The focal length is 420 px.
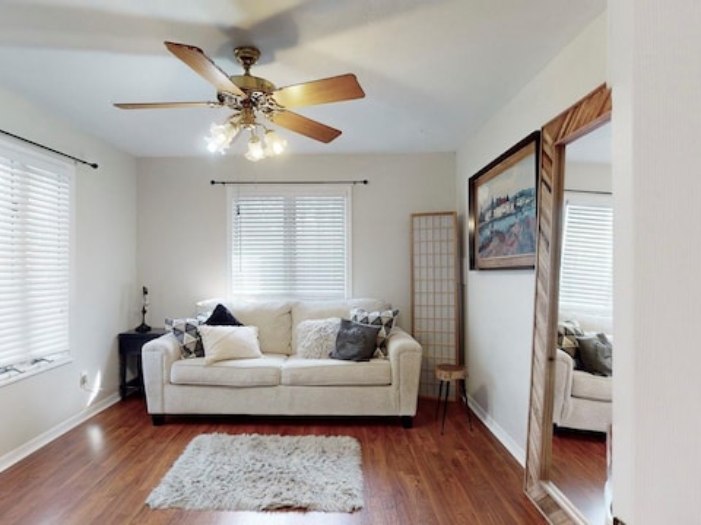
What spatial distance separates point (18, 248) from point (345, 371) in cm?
244

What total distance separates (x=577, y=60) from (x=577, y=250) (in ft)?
3.06

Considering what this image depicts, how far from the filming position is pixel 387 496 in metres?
2.30

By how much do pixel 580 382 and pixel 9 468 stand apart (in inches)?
129

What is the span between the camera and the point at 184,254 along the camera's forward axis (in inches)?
167

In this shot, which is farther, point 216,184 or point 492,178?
point 216,184

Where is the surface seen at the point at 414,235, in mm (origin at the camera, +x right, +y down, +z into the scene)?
(611, -264, 4183)

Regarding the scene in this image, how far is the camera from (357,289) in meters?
4.28

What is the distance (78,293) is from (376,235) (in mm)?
2685

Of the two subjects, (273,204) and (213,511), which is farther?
(273,204)

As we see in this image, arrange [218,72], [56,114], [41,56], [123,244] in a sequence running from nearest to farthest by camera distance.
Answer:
[218,72]
[41,56]
[56,114]
[123,244]

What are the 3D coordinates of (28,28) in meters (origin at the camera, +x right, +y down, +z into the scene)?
(-1.53, -1.11, 1.92)

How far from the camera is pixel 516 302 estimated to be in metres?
2.82

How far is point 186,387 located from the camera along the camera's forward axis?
3.24 m

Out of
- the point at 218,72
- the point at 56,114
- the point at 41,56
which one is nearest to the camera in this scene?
the point at 218,72

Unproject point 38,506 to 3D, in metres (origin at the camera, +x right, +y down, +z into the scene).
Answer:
(-1.63, 1.28, 2.12)

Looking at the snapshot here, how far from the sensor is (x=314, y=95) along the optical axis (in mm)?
2046

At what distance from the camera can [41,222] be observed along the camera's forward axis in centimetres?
291

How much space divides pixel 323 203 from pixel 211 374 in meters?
1.98

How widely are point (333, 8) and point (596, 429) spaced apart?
217 centimetres

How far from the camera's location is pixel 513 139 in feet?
9.46

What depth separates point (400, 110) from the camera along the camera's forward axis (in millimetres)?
3061

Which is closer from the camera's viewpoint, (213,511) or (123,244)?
(213,511)
